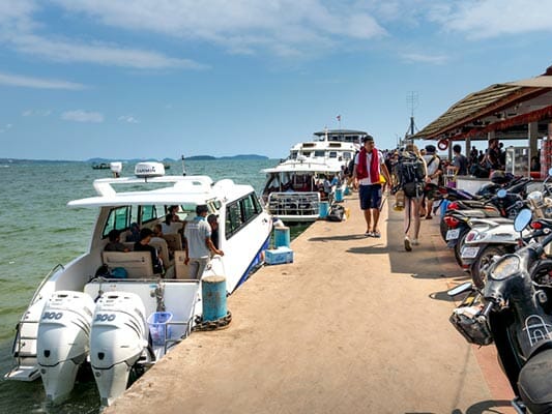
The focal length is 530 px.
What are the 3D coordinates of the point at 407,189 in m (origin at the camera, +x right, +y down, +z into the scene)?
(2.26, -0.29, 9.17)

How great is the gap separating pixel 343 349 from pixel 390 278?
2674mm

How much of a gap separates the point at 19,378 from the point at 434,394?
379 cm

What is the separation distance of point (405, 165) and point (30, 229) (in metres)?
18.2

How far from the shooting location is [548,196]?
20.4ft

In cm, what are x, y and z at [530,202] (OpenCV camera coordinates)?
(267, -5, 556)

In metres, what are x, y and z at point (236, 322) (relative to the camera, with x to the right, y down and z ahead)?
(-0.43, 1.26, 5.83)

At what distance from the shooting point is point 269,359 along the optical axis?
477 centimetres

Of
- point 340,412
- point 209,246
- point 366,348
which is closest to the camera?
point 340,412

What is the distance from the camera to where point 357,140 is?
40.5 meters

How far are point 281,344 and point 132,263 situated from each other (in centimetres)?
264

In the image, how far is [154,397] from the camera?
414 cm

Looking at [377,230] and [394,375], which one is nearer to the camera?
[394,375]

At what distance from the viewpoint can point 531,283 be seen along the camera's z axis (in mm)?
3074

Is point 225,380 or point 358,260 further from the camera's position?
point 358,260

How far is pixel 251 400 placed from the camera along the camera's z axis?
403 centimetres

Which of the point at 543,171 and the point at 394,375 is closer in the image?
the point at 394,375

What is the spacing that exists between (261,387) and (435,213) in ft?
33.0

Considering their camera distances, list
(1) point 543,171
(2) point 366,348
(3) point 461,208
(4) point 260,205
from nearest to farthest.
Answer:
(2) point 366,348 < (3) point 461,208 < (4) point 260,205 < (1) point 543,171

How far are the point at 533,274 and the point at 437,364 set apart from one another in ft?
5.12

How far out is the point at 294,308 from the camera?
6264mm

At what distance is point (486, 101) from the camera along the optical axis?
990cm

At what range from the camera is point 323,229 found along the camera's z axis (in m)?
12.8
